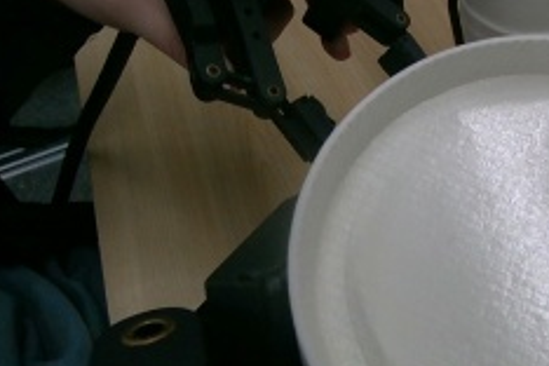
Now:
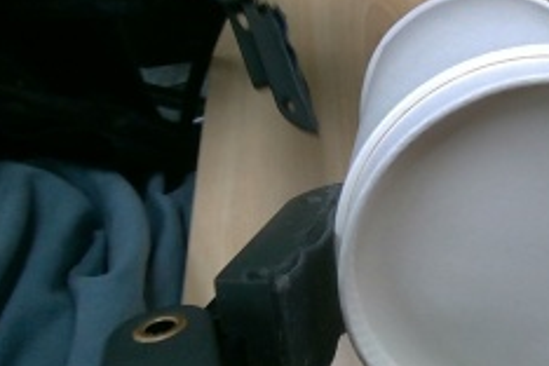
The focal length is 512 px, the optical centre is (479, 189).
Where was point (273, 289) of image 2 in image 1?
on the gripper
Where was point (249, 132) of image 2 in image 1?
[146, 215]
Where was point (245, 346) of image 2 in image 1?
on the gripper
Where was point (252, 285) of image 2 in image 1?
on the gripper
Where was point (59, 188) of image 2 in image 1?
out of view
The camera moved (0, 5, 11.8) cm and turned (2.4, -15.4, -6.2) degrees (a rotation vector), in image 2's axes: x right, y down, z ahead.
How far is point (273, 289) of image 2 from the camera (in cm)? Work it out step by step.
In image 1: it moves with the camera, so can't triangulate
Depth ≈ 6.6 cm
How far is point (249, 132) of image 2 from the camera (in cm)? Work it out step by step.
In image 1: (146, 215)
Lens distortion: small
With the camera's turn undone = (146, 215) rotated by (-2.4, 15.4, 6.2) degrees = (314, 207)
Shift in y = 207 - 132 = 75 px
Pixels from centre = 207 - 189 = 18 px
Depth = (focal length · move down - pixels from centre · move ahead) / shift = (512 · 5 - 18 · 11.8) / 75 = (2560 - 212.4) / 75 = 2347.6 / 75 = 31.3 cm
